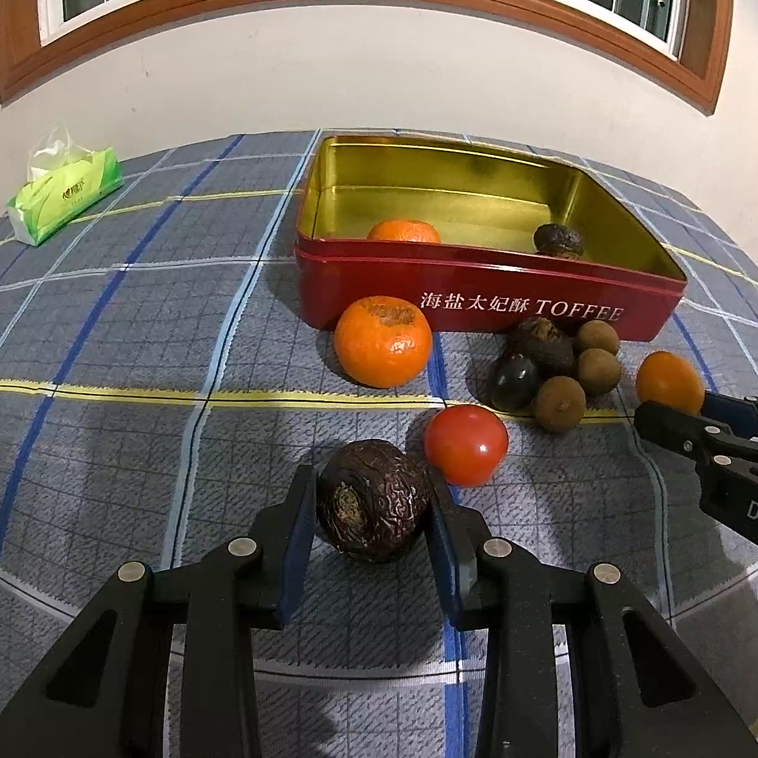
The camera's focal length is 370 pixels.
Quick check: width of the orange located at column 384, row 339? Answer in a sentence.
The orange located at column 384, row 339 has a width of 4 centimeters.

How far does the orange located at column 384, row 339 sit from the red tomato located at column 465, row 441? Answer in a sentence.
The actual distance between the red tomato located at column 465, row 441 and the orange located at column 384, row 339 is close to 5 centimeters.

Ranking the orange located at column 384, row 339 and the dark fruit located at column 374, row 495 by distance from the camera, which comes out farther? Answer in a sentence.
Of the two, the orange located at column 384, row 339 and the dark fruit located at column 374, row 495, the farther is the orange.

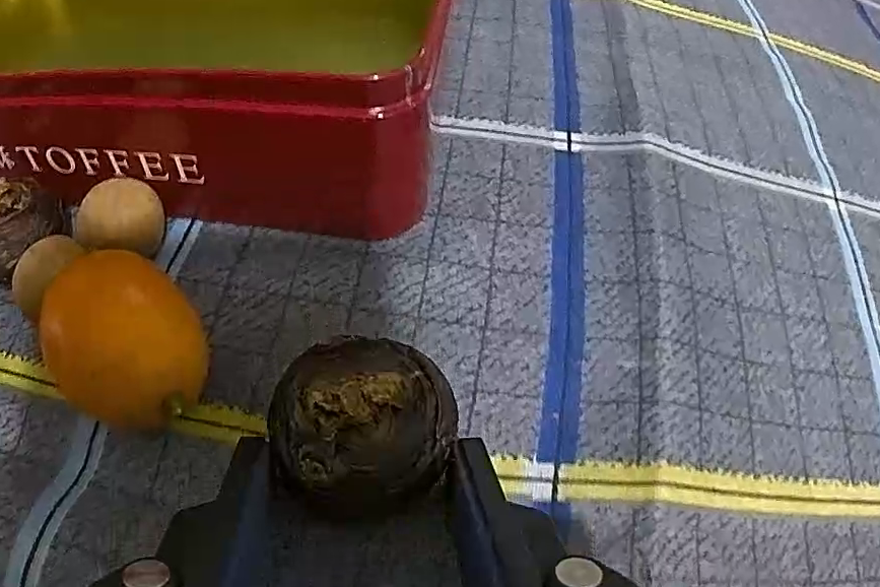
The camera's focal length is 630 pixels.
Quick check: width of the dark wrinkled fruit located at column 364, row 416? Answer in a sentence.
The dark wrinkled fruit located at column 364, row 416 has a width of 3 centimeters.

How far does the dark wrinkled fruit located at column 364, row 416 sit from the large orange located at column 122, row 338? Answer in a sentence.
The actual distance between the large orange located at column 122, row 338 and the dark wrinkled fruit located at column 364, row 416 is close to 5 centimeters.

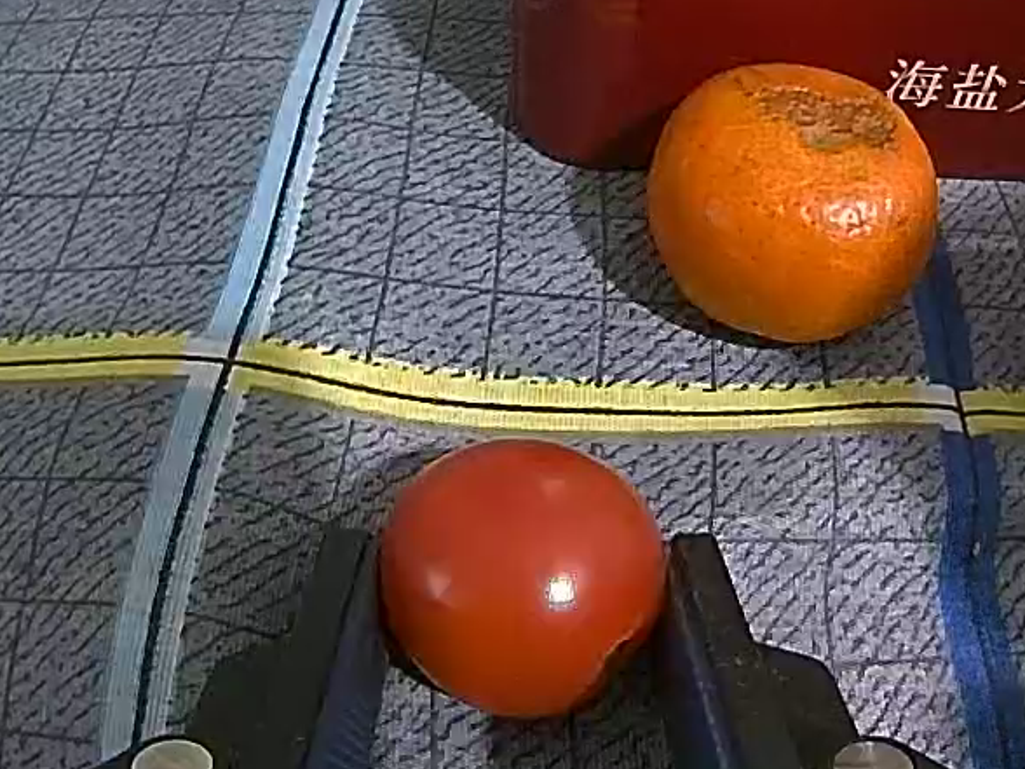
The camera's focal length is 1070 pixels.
Quick check: width of the red tomato? Answer in a sentence.
The red tomato has a width of 3 centimeters.

How far does the red tomato located at column 522, row 557 sit from the orange located at column 792, row 180? Answer in a sentence.
The actual distance between the orange located at column 792, row 180 and the red tomato located at column 522, row 557 is close to 6 centimeters.

